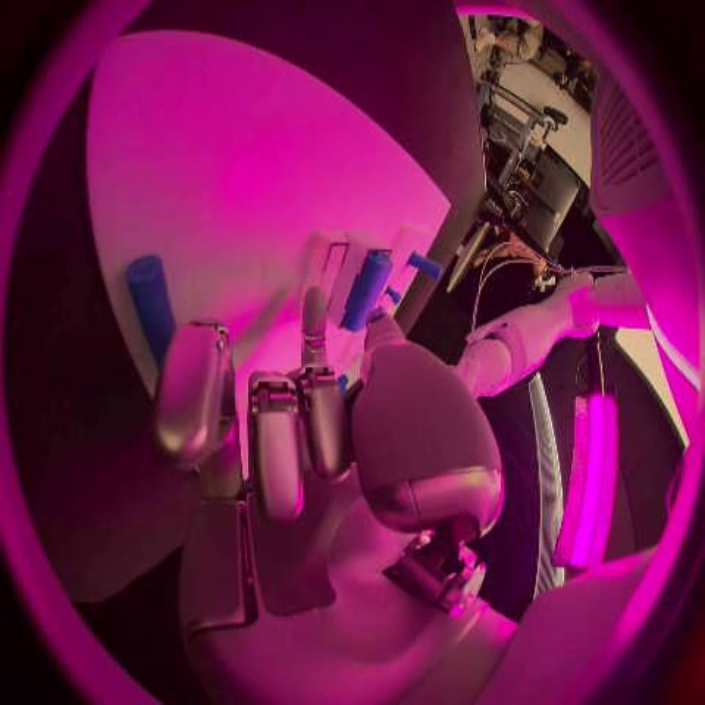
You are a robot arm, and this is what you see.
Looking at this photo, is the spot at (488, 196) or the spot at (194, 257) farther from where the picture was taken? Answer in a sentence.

The spot at (488, 196) is more distant.

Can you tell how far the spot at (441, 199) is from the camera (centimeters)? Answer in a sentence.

I'd say 22.6 cm.

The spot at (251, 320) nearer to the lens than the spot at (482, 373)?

Yes.

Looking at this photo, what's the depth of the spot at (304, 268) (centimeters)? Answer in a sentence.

I'd say 12.6 cm.

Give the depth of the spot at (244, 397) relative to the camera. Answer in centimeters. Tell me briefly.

Approximately 15.6 cm.

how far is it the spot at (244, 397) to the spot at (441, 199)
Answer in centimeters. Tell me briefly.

Straight line: 30.7 cm.

